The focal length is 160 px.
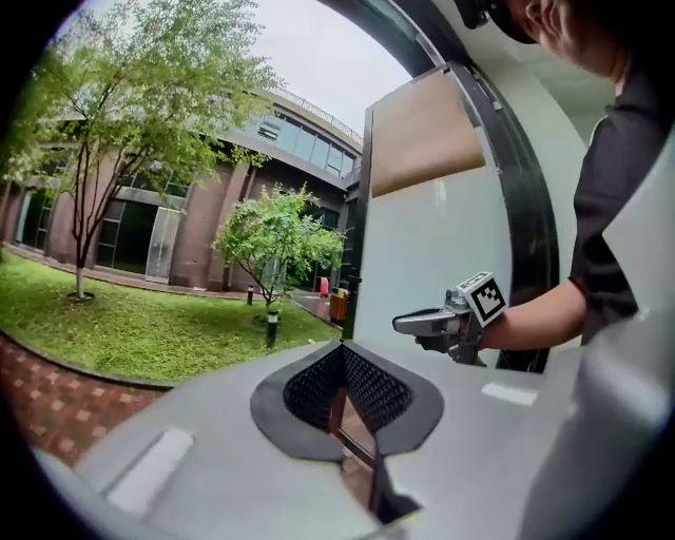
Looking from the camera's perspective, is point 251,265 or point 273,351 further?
point 251,265

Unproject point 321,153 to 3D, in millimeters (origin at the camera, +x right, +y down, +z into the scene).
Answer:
(-1079, -6372, 7845)

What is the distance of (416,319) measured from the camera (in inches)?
9.85

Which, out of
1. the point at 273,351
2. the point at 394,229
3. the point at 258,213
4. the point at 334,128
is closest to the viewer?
the point at 394,229

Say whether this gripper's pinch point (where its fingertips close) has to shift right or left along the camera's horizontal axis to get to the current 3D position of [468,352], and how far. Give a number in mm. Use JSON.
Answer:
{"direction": "right", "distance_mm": 211}

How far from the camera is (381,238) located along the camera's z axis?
0.764 meters

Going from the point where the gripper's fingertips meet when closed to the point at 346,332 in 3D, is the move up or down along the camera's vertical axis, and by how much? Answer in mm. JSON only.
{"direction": "down", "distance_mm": 322}

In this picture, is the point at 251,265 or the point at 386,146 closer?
the point at 386,146

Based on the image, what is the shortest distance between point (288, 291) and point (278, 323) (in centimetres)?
83.8

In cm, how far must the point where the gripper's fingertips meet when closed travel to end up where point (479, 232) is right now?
60.7

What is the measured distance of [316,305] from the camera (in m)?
5.169

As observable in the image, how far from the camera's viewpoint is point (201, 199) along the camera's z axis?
14.812ft

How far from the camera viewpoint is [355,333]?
80.3cm

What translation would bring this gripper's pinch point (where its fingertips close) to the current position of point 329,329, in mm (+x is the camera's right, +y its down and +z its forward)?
(-225, 1232, 2980)

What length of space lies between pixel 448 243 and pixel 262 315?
12.140 feet

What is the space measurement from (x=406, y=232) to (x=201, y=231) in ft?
21.991

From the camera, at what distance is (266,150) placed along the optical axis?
5196 mm

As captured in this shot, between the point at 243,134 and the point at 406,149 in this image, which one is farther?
the point at 243,134

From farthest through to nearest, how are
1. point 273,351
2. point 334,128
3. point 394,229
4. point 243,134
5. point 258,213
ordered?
1. point 334,128
2. point 243,134
3. point 258,213
4. point 273,351
5. point 394,229

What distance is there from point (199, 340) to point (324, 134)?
10.363 m

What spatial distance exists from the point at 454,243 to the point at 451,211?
0.127 m

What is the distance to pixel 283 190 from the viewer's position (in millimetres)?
6365

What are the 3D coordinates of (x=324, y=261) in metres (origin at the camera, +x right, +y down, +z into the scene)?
(-0.314, -0.104, 3.105)

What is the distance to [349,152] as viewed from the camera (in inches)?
342.52

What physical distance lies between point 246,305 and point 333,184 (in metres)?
6.450

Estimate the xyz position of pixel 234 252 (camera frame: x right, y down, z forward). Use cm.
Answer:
(-178.0, -23.1, 239.4)

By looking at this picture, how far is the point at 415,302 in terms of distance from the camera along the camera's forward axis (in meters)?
0.601
